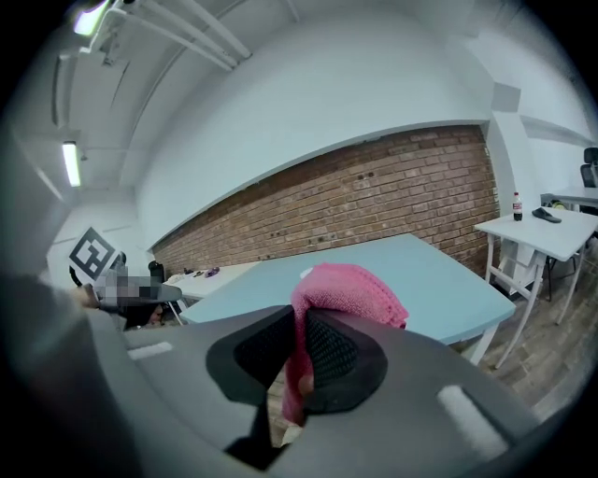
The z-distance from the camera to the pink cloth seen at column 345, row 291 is 9.4 cm.
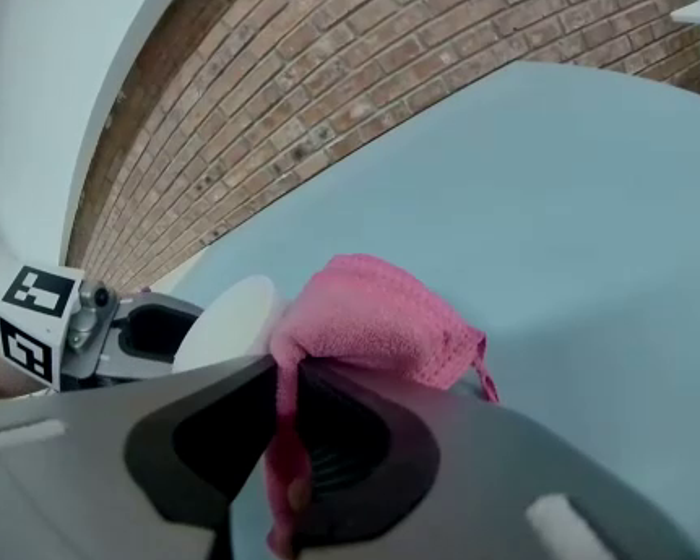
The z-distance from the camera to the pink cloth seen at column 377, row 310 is 10.5 cm.
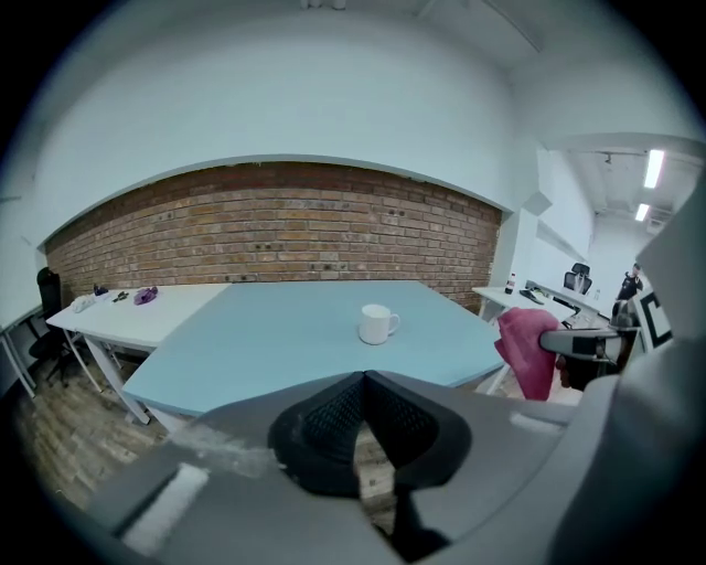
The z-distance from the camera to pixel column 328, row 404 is 7.1 cm.
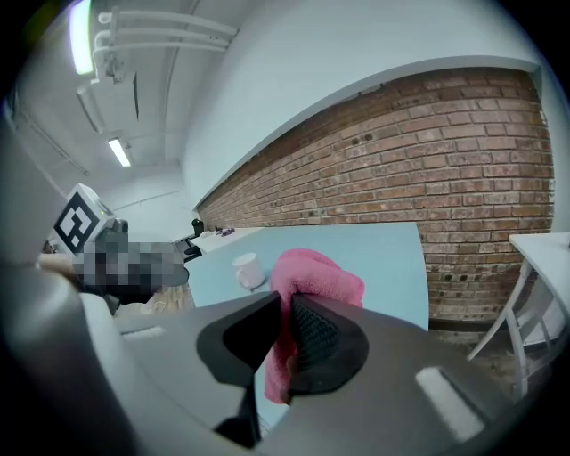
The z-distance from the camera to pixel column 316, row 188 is 82.3 cm.
